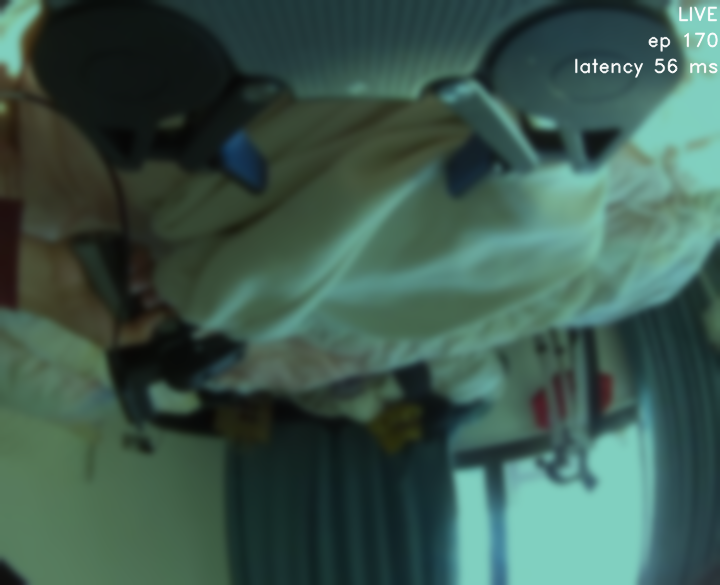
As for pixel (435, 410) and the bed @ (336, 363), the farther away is pixel (435, 410).
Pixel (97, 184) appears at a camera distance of 22 cm.
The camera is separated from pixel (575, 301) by 39 cm.
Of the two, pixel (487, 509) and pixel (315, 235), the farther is pixel (487, 509).
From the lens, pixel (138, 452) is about 123 cm away.
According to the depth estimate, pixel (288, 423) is 168 cm from the camera.
